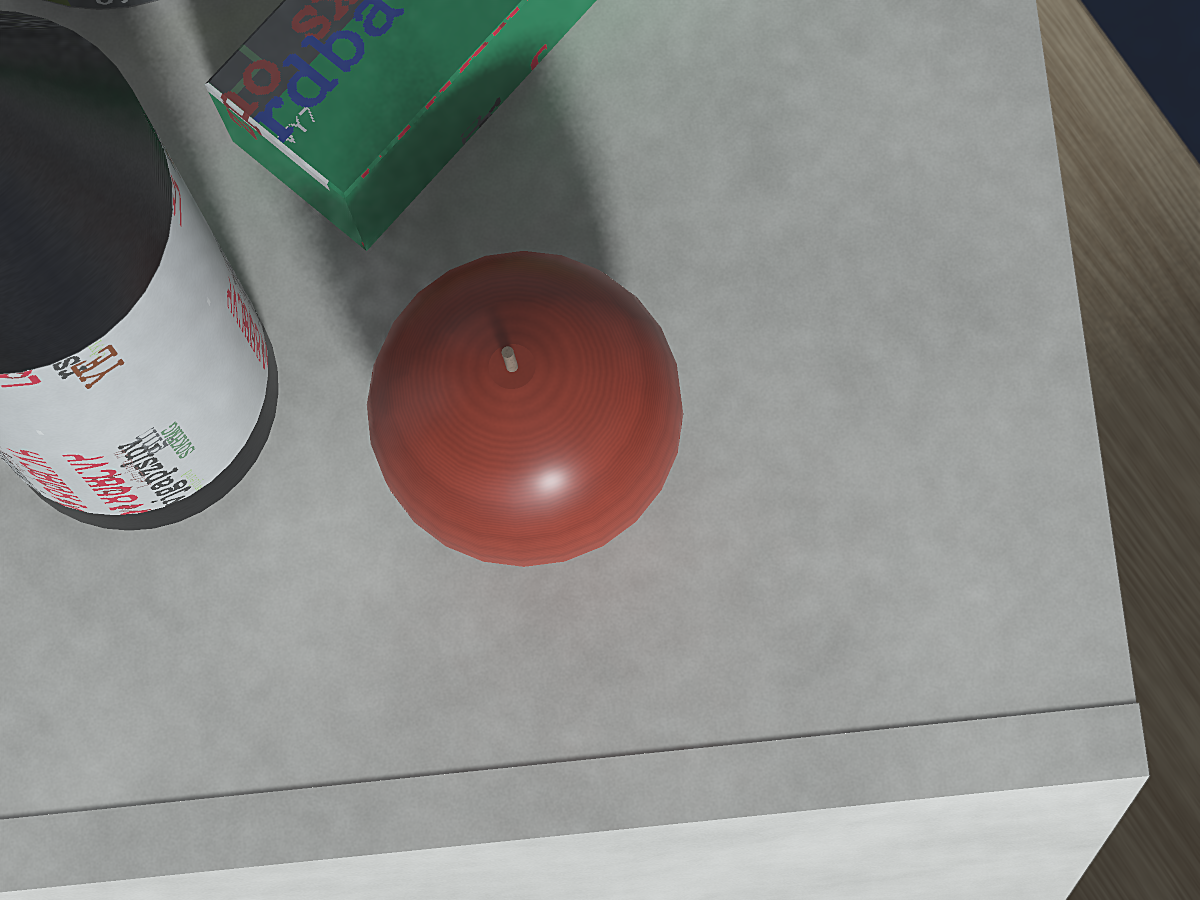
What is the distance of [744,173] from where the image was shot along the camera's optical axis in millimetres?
715

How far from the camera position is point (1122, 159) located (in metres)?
1.296

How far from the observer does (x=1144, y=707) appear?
1.232m

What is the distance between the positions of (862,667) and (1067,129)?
0.663m

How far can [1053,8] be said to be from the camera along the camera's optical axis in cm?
131.7

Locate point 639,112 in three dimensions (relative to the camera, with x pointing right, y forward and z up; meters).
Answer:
(0.009, 0.721, 0.081)

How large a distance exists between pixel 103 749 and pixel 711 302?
0.175m

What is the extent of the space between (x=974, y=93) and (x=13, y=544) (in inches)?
9.87

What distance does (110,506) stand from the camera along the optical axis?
679mm

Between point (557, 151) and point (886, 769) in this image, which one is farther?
point (557, 151)

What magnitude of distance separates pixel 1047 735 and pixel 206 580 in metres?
0.196

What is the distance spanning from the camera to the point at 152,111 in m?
0.729

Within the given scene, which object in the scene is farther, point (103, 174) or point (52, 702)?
point (52, 702)

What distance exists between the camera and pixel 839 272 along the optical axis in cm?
70.7

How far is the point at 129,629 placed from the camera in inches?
27.36

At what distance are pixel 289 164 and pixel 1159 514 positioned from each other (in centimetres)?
64.2

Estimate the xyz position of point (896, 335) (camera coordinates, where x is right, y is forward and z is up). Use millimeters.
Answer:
(69, 702, 27)

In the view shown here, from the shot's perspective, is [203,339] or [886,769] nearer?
[203,339]

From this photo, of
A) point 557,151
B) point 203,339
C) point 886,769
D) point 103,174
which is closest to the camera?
point 103,174

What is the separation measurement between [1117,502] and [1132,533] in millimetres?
15

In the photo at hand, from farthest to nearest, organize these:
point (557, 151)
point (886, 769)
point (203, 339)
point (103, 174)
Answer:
point (557, 151)
point (886, 769)
point (203, 339)
point (103, 174)

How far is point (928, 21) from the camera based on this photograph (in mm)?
723

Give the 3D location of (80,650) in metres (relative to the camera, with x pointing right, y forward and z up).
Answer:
(-0.120, 0.694, -0.046)
